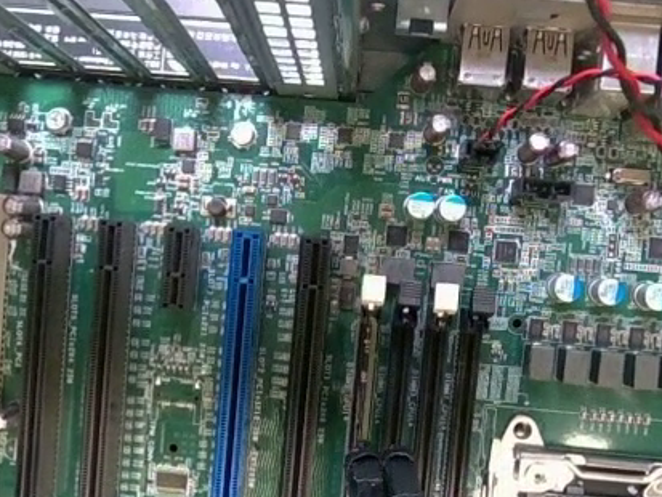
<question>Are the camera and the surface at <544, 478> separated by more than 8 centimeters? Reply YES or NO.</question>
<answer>YES</answer>
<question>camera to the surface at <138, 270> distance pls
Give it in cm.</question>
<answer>19.8</answer>
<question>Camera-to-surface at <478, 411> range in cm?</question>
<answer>19.2</answer>
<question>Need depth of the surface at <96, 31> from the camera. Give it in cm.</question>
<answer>16.1</answer>
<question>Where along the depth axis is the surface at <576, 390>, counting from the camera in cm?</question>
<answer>19.1</answer>
